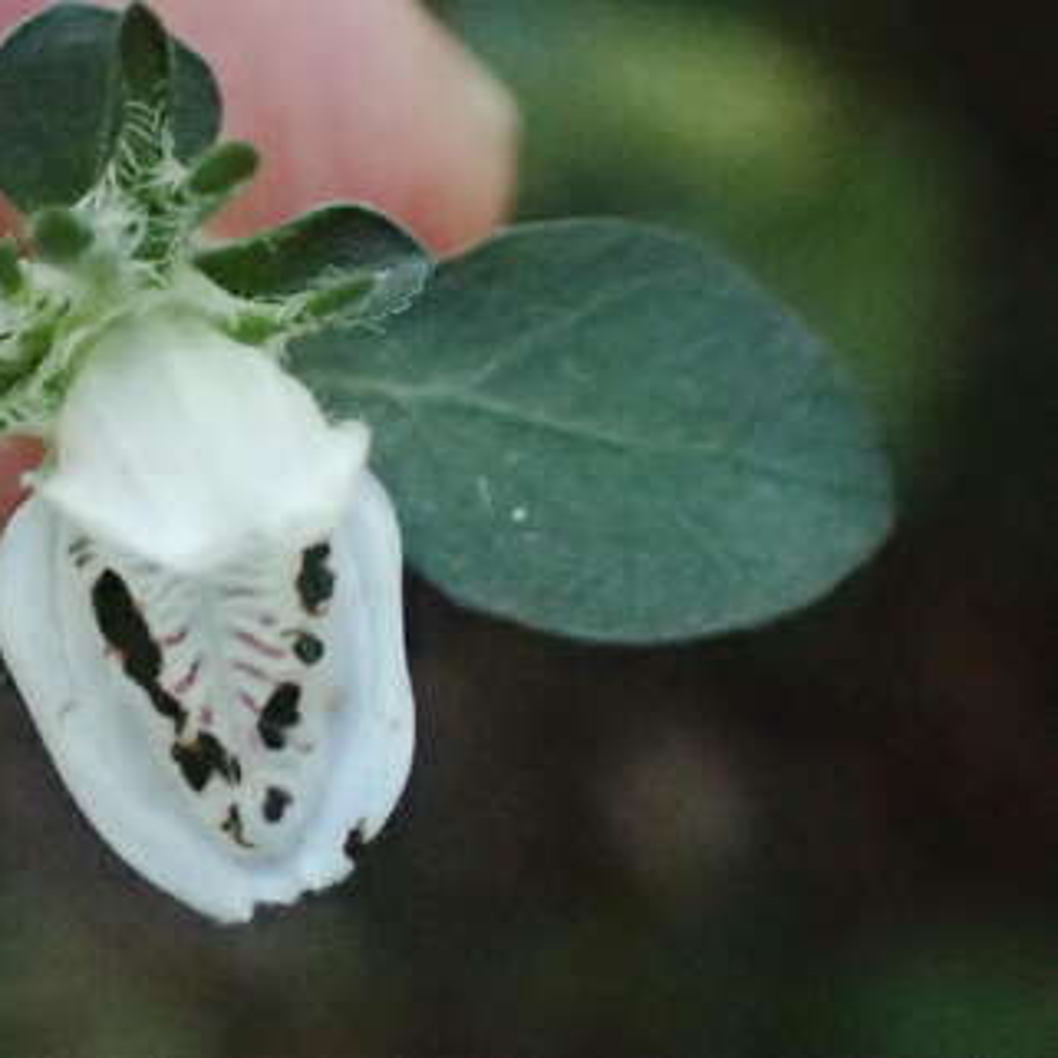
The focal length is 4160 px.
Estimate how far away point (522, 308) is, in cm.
14.6
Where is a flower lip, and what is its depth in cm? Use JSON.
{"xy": [159, 736], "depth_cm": 12.4}
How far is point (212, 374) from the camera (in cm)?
12.4
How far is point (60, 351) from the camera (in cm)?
12.5
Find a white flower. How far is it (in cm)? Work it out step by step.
Pixel: (209, 621)
Endpoints: (149, 318), (268, 898)
Span in the image = sqrt((268 - 149)**2 + (898 - 318)**2) = 592 px
Actual span ~ 1.8 cm
Depth = focal length * actual span / span in the image = 4160 * 1.8 / 592 = 12.6 cm
